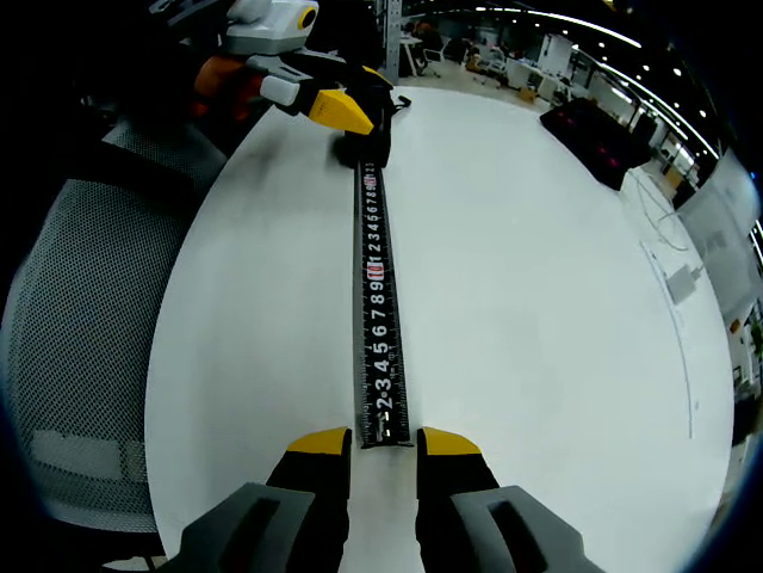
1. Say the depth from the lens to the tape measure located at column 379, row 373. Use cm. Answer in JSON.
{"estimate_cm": 13.0}
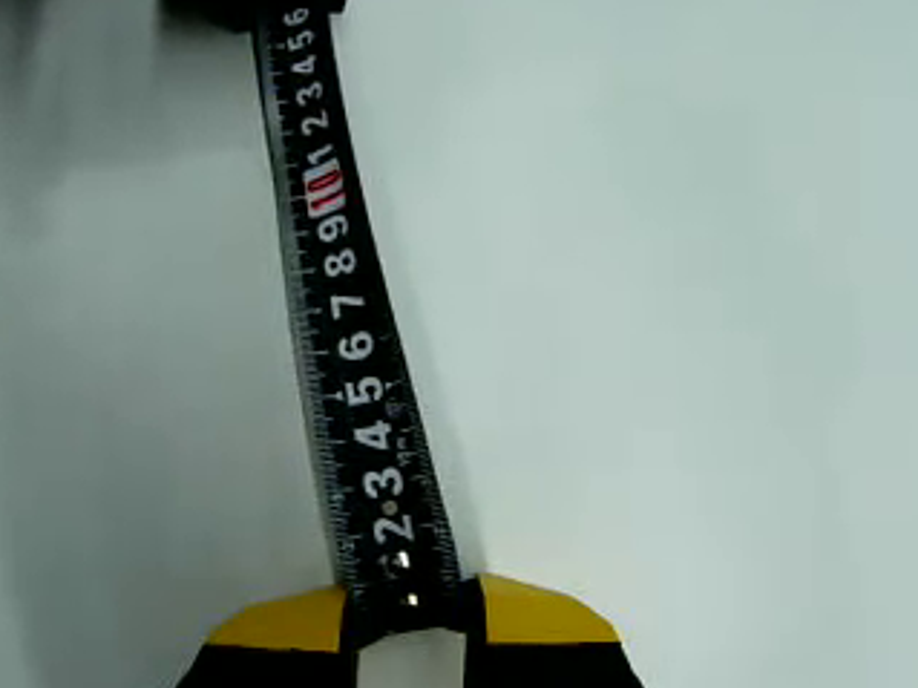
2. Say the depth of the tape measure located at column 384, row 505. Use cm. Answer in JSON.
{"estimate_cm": 11.4}
